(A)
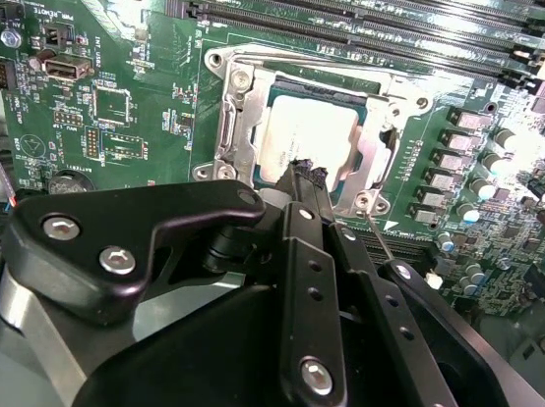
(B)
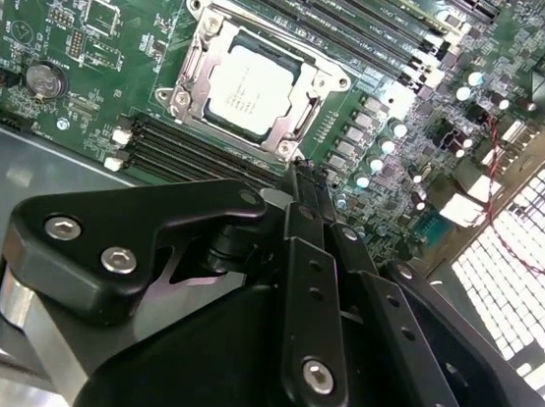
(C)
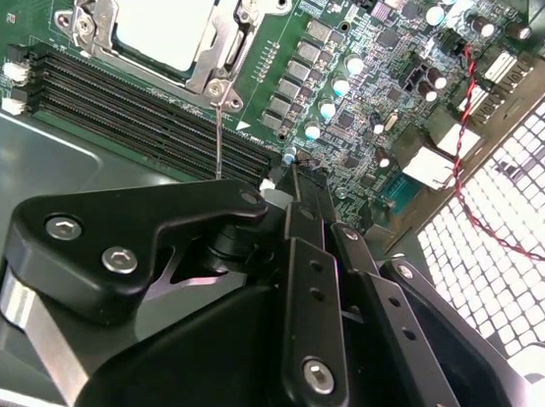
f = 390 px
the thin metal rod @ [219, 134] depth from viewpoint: 197 millimetres
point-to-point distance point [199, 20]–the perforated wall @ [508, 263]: 171 millimetres
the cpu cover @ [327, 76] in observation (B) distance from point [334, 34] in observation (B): 23 millimetres
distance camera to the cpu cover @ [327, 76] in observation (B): 228 millimetres
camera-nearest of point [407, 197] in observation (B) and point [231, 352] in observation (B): Point [231, 352] in observation (B)
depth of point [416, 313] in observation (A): 105 millimetres
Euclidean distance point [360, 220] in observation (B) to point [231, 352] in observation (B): 224 millimetres
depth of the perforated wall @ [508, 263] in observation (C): 150 millimetres
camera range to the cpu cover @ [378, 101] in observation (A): 163 millimetres
